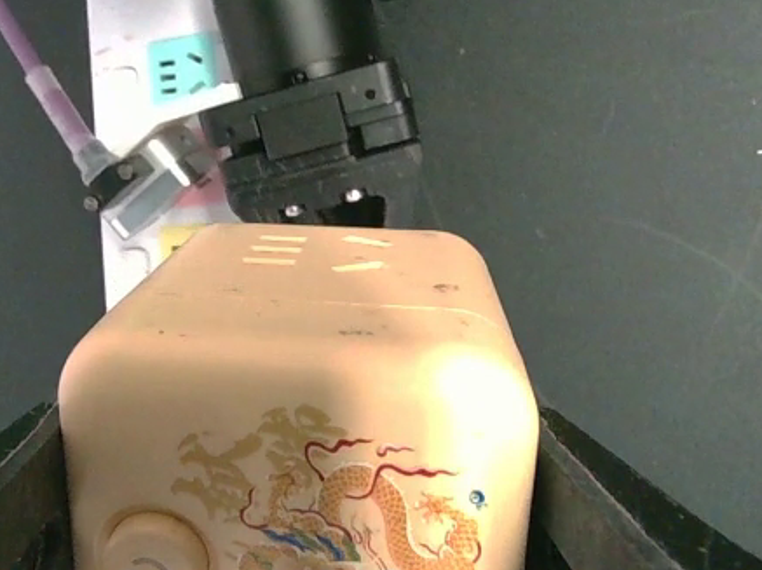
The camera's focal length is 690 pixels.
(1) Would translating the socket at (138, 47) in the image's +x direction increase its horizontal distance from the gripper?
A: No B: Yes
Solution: A: No
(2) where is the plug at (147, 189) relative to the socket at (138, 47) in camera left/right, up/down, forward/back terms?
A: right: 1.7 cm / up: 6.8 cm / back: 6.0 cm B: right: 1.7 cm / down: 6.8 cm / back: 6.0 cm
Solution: B: right: 1.7 cm / down: 6.8 cm / back: 6.0 cm
